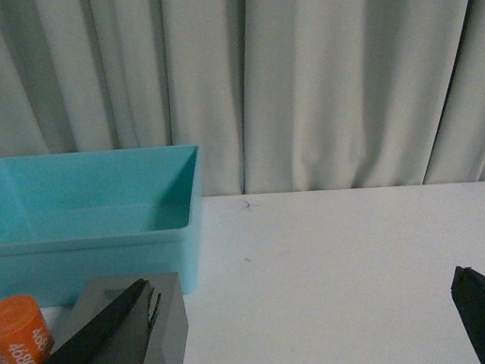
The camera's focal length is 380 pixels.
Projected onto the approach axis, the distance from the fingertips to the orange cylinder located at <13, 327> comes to 0.15 meters.
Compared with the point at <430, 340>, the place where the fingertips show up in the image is higher.
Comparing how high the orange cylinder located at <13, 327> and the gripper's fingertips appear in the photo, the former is lower.
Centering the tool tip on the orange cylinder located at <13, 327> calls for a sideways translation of 0.22 meters to the left.
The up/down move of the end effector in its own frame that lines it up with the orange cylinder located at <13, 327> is 0.19 meters down.
